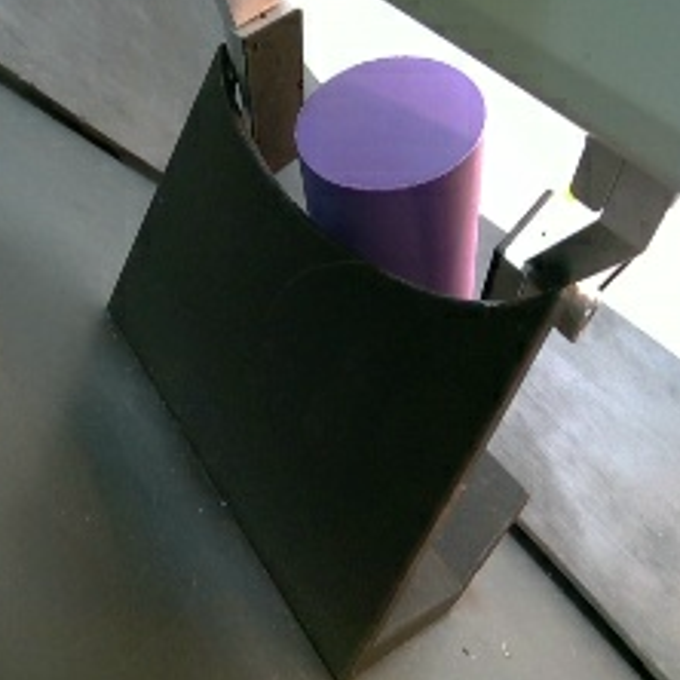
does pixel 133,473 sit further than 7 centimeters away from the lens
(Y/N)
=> Y
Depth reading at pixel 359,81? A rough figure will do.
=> 13 centimeters
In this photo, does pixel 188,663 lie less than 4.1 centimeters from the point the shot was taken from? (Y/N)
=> N
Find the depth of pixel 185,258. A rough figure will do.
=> 14 centimeters
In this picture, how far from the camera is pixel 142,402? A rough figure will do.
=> 13 centimeters
